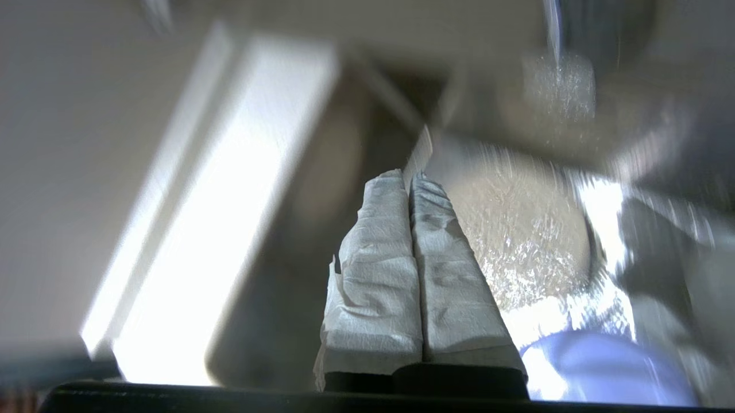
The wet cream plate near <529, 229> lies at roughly 45.7 centimetres from the camera.
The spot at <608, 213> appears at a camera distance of 42.4 centimetres.
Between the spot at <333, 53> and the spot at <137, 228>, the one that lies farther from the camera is the spot at <137, 228>.
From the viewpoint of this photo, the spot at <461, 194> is 51.0 centimetres away.
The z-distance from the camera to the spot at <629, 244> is 41.1 centimetres.
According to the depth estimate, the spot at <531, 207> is 45.9 centimetres from the camera.
